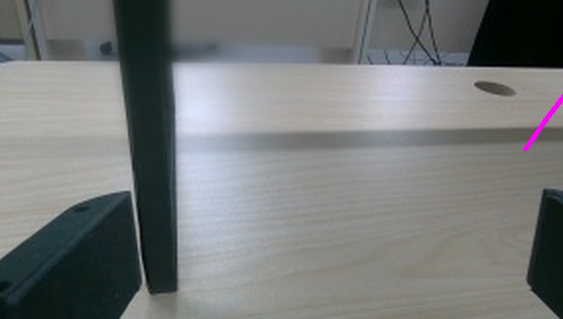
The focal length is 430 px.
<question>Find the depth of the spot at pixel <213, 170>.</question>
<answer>about 27.2 centimetres</answer>
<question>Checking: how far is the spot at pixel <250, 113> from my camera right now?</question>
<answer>about 35.4 centimetres</answer>
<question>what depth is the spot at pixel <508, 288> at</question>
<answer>about 19.6 centimetres</answer>
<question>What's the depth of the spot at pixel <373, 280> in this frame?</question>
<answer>about 19.5 centimetres</answer>
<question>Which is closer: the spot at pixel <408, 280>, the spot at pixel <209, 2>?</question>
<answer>the spot at pixel <408, 280></answer>
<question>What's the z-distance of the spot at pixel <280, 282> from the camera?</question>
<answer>about 19.1 centimetres</answer>
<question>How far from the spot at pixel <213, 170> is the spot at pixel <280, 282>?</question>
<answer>about 10.4 centimetres</answer>
